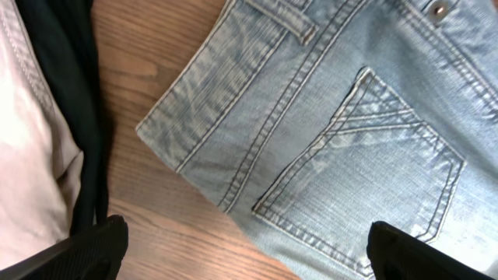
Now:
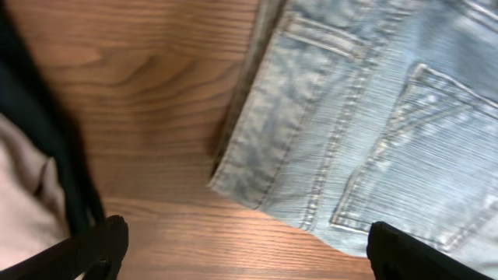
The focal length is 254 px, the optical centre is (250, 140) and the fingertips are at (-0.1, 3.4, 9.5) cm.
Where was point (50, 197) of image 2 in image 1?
[70, 187]
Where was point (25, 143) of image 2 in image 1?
[67, 133]
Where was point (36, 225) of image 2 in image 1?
[51, 212]
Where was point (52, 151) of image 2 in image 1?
[85, 146]
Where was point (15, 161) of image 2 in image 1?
[53, 147]
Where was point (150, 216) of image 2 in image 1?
[150, 228]
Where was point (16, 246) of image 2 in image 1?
[23, 227]
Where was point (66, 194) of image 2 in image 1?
[81, 189]
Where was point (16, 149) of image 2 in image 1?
[59, 137]
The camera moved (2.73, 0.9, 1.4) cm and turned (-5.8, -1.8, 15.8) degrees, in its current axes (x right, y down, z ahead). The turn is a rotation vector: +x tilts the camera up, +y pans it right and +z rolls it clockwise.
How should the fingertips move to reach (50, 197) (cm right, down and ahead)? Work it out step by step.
In image 1: (70, 187)
Lens distortion: small
With the camera's turn undone = (70, 187) rotated by (5.8, 1.8, -15.8) degrees = (101, 204)
Shift in x = 101 - 50 = 51 px
Pixels from centre = 101 - 250 = -149 px
Depth = (focal length * move right - pixels from centre * move ahead) / shift = (254 * 2.73 - (-149) * 1.4) / 51 = (693.42 - (-208.6)) / 51 = 902.02 / 51 = 17.7 cm
Right of the camera ~ -14.1 cm
Down from the camera ~ 4.0 cm
Offset = (right, down, depth) - fingertips = (-14.1, 4.0, 17.7) - (-0.1, 3.4, 9.5) = (-14.0, 0.6, 8.2) cm
Between the fingers? no
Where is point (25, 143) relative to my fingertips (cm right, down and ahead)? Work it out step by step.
In image 1: (67, 133)
Lens distortion: small
With the camera's turn undone = (67, 133) rotated by (5.8, 1.8, -15.8) degrees = (81, 156)
Shift in x = 81 - 25 = 56 px
Pixels from centre = 81 - 250 = -169 px
Depth = (focal length * move right - pixels from centre * move ahead) / shift = (254 * 2.73 - (-169) * 1.4) / 56 = (693.42 - (-236.6)) / 56 = 930.02 / 56 = 16.6 cm
Right of the camera ~ -14.9 cm
Down from the camera ~ 0.2 cm
Offset = (right, down, depth) - fingertips = (-14.9, 0.2, 16.6) - (-0.1, 3.4, 9.5) = (-14.8, -3.2, 7.1) cm
Between the fingers? no
